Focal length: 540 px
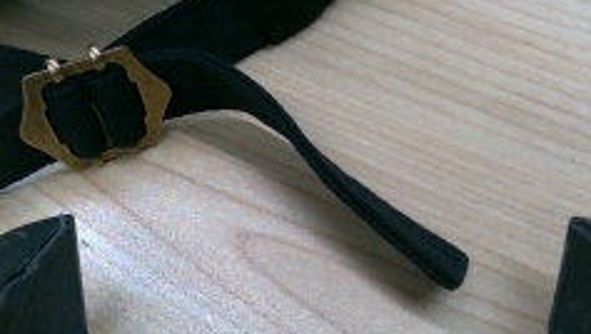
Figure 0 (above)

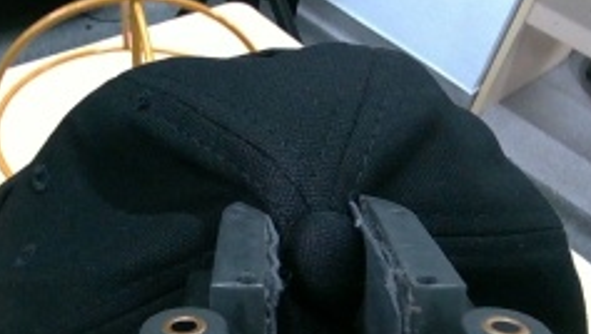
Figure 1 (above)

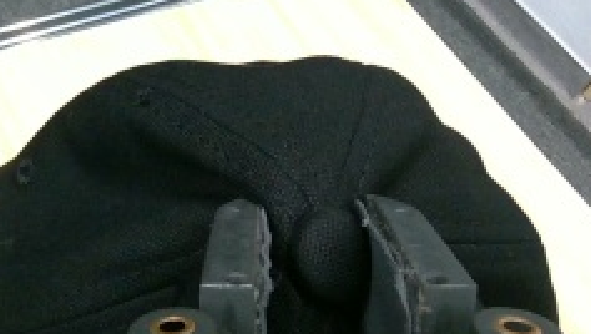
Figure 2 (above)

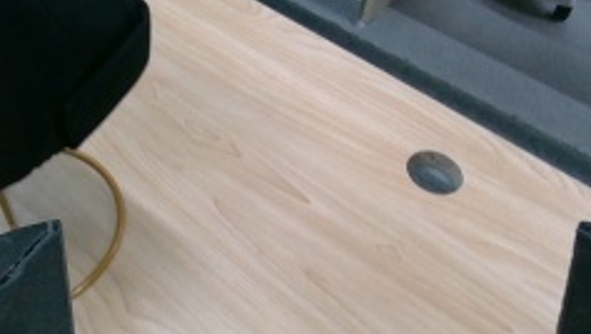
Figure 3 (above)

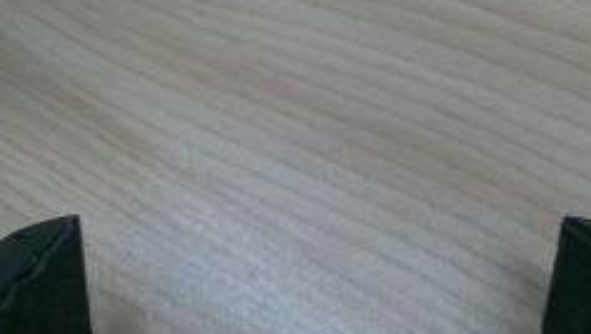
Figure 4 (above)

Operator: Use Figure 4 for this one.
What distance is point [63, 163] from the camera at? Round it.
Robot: 5 in
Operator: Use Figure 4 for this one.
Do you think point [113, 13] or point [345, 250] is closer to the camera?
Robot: point [345, 250]
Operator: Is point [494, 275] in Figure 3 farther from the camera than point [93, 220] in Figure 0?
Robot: yep
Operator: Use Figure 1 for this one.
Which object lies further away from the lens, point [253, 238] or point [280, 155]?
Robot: point [280, 155]
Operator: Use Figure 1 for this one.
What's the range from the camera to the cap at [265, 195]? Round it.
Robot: 4 in
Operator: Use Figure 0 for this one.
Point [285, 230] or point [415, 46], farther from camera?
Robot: point [415, 46]
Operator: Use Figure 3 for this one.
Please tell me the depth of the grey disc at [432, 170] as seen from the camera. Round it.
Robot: 19 in
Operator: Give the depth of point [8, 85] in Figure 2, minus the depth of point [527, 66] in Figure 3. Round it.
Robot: -49 in
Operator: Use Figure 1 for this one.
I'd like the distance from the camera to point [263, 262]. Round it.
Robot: 3 in
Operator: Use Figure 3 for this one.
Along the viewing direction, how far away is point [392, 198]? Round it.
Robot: 18 in
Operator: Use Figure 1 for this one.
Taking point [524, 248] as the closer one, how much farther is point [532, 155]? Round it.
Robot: 59 in
